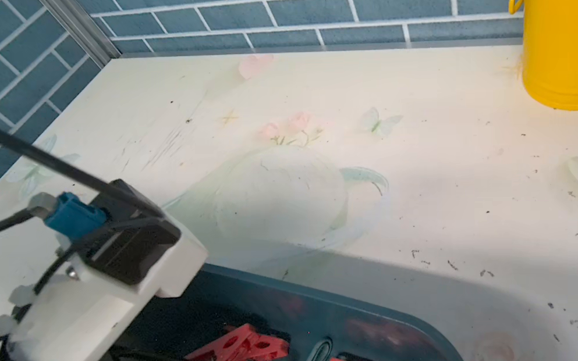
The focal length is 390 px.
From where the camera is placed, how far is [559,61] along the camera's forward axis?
11.28 inches

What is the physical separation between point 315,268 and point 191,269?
142 mm

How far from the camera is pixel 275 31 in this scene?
1.917ft

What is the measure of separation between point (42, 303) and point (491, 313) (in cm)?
24.9

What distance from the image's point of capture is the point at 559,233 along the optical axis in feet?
0.820

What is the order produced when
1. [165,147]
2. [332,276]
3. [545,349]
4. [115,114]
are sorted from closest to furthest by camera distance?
1. [545,349]
2. [332,276]
3. [165,147]
4. [115,114]

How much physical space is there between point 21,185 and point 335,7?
47.4cm

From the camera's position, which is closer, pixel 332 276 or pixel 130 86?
pixel 332 276

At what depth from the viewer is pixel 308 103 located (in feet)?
1.532

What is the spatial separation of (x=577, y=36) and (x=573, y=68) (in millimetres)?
27

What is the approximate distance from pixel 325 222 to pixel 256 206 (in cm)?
8.0

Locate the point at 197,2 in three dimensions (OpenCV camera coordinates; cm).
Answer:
(-12.0, -23.3, 61.2)

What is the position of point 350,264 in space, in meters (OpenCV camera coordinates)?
(0.052, 0.065, 0.311)

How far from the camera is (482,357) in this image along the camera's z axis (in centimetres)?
22.7

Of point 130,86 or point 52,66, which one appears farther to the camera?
point 52,66

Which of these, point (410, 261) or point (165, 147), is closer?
point (410, 261)

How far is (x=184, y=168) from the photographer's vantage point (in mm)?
486

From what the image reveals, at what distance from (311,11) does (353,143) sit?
0.218 metres

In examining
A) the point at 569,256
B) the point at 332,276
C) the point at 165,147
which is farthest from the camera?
the point at 165,147

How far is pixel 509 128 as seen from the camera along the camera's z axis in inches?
12.78

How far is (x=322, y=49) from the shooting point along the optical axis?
20.37 inches

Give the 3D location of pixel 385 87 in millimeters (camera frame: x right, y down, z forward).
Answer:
(110, -95, 428)

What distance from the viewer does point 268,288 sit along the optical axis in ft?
0.839
